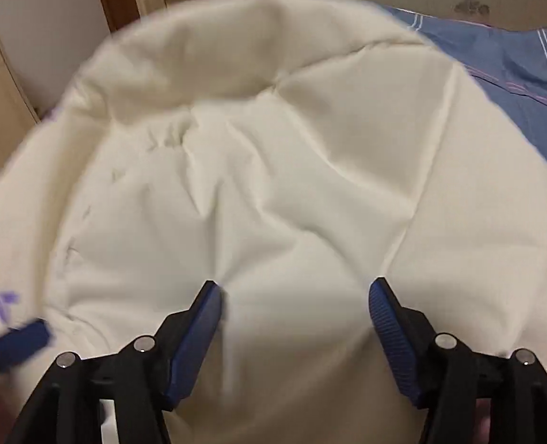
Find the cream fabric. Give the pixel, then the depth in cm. (282, 187), 13.4 cm
